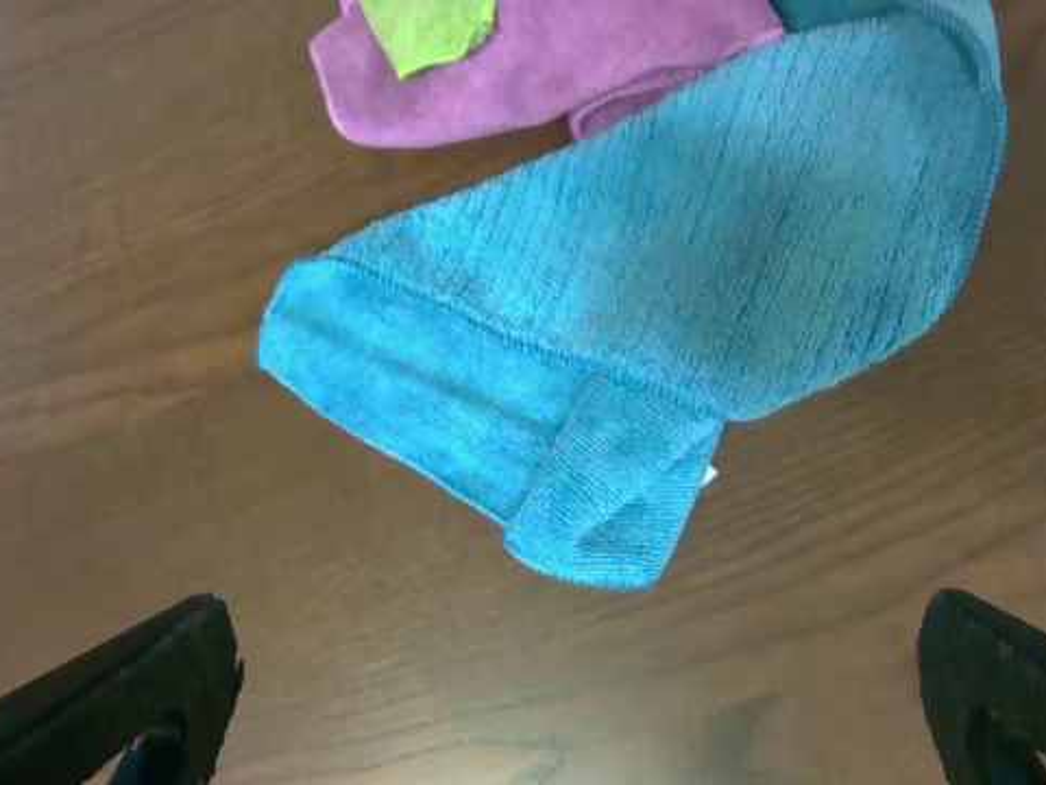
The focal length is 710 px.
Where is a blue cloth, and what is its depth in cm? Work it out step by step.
Position in the image: (613, 302)
Edges: (396, 457), (993, 185)
Apparent size = √((993 − 396)² + (457 − 185)²) = 656 px
Physical size ≈ 23.9 cm
Depth = focal length × physical size ÷ apparent size = 710 × 23.9 ÷ 656 = 25.9 cm
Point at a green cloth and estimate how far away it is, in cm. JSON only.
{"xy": [410, 35], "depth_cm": 27.3}
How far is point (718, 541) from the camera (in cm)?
25.6
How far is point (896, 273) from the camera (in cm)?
24.8
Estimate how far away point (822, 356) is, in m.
0.243
